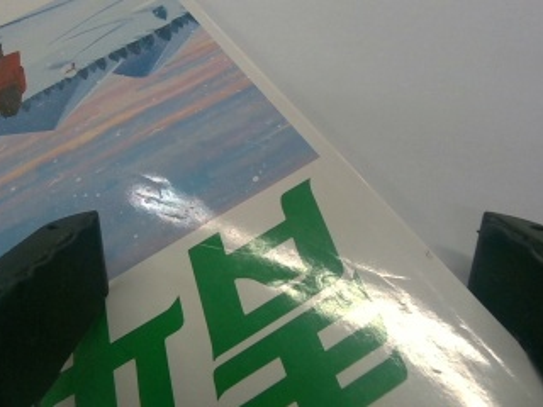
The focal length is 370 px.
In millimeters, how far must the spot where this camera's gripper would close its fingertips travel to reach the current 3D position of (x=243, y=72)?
56

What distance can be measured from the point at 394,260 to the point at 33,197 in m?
0.108

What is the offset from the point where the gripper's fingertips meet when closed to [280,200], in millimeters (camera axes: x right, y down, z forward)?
(-1, -7, -13)

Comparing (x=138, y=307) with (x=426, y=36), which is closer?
(x=138, y=307)

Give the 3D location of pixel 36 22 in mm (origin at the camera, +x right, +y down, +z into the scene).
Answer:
(-109, -84, 164)

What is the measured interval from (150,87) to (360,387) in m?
0.114

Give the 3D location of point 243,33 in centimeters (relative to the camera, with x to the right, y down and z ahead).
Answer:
(-1.3, -7.7, 16.5)

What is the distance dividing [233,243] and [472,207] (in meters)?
0.070

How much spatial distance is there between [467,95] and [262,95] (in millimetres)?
72

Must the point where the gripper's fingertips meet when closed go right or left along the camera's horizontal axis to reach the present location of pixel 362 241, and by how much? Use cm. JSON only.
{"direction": "right", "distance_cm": 1.8}

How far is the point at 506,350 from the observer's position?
0.245 ft

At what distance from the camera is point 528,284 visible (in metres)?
0.065

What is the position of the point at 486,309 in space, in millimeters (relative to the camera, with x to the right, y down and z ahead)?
(44, 22, 78)

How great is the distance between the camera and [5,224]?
0.356ft

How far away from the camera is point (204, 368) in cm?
8.0

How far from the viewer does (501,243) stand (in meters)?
0.071

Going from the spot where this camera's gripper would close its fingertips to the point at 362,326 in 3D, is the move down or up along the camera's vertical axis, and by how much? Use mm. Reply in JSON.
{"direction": "down", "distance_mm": 20}

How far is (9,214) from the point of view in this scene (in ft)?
0.361

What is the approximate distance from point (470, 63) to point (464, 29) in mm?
19

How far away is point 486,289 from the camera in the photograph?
0.077 m

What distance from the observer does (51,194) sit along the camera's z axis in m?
0.112

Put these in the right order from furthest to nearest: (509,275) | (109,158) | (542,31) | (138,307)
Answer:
(542,31) → (109,158) → (138,307) → (509,275)

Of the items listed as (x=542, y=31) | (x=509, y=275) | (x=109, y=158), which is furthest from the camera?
(x=542, y=31)

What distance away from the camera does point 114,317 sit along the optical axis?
3.50 inches

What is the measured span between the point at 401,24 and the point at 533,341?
131 mm

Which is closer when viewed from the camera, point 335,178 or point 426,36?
point 335,178

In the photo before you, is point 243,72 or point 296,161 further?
point 243,72
